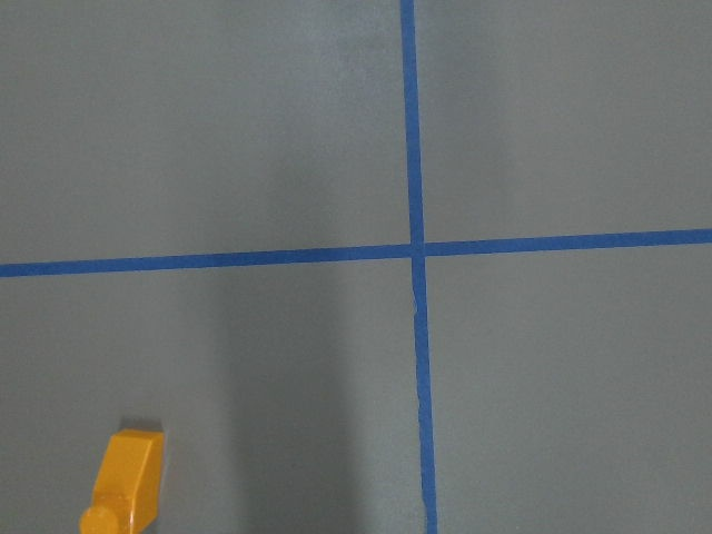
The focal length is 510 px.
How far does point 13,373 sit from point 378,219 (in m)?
0.304

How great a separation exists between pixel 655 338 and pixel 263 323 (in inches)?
11.13

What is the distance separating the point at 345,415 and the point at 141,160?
0.807ft

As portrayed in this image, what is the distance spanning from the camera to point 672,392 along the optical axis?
14.29 inches

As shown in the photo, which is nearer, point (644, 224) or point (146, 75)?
point (644, 224)

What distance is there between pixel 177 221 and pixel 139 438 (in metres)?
0.160

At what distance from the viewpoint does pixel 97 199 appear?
393 millimetres

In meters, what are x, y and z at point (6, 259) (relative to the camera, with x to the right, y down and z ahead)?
(-0.272, -0.004, 0.397)

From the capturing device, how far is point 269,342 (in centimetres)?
38.3

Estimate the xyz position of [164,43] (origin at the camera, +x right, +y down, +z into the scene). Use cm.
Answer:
(-14.8, -16.9, 39.3)

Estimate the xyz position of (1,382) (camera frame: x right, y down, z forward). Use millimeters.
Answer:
(-275, 90, 395)

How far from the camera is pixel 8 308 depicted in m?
0.396

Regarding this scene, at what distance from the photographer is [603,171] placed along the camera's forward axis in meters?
0.369

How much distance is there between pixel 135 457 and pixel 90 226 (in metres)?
0.175

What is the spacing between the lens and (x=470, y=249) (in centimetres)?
37.4

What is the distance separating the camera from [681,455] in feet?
1.187

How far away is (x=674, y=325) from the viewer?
14.33 inches

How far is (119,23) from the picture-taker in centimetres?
39.5

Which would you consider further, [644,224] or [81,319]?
[81,319]

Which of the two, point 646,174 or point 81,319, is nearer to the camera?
point 646,174

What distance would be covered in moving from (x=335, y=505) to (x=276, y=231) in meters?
0.206
